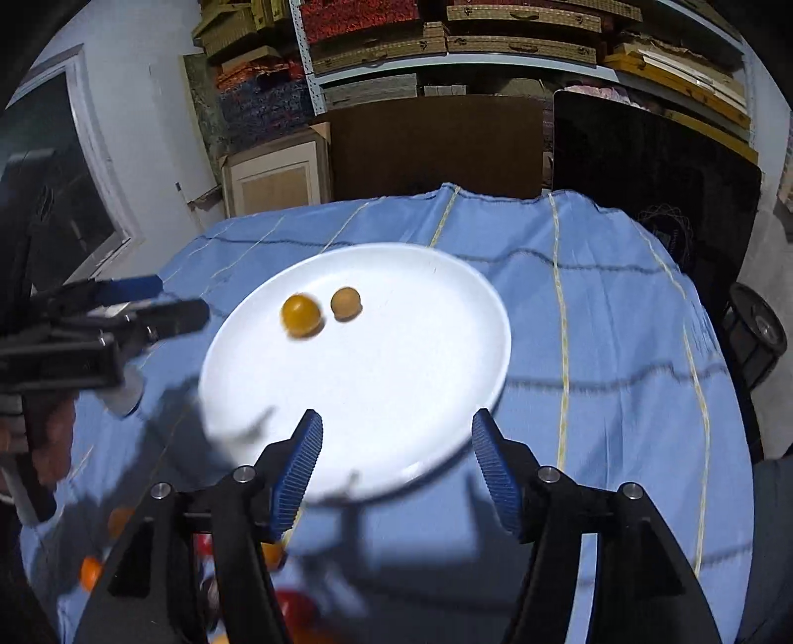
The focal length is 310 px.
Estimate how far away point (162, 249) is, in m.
1.08
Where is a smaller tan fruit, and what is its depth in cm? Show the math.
Location: (346, 302)
Edge pixels: (341, 288), (351, 320)
Size in the image = sqrt((351 - 341)^2 + (320 - 288)^2) = 34 px
Physical size: about 3.1 cm
Depth = focal length * physical size / size in the image = 310 * 3.1 / 34 = 28.3 cm
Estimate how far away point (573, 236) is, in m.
0.33
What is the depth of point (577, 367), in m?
0.22
